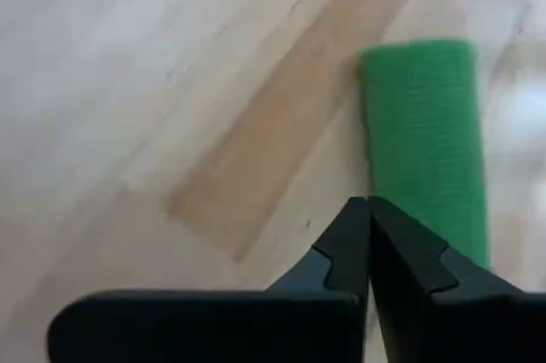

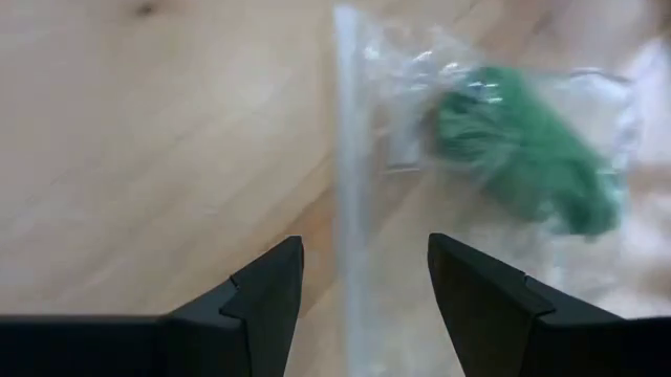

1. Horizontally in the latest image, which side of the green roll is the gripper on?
Left.
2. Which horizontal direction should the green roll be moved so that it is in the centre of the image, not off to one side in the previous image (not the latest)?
Left.
